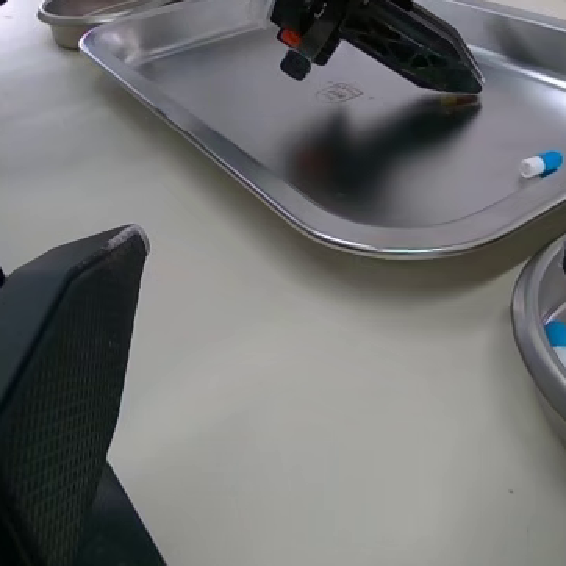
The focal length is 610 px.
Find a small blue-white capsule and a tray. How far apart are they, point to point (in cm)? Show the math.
Small blue-white capsule: at (549, 158), depth ≈ 24.3 cm
Tray: at (435, 160), depth ≈ 26.5 cm
Difference across the image ≈ 4.2 cm
Depth difference = 26.5 − 24.3 = 2.2 cm
Total distance = √(difference across the image² + depth difference²) = √(4.2² + 2.2²) = 4.7 cm
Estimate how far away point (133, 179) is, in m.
0.275
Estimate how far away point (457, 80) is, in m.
0.293
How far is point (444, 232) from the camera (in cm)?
18.5
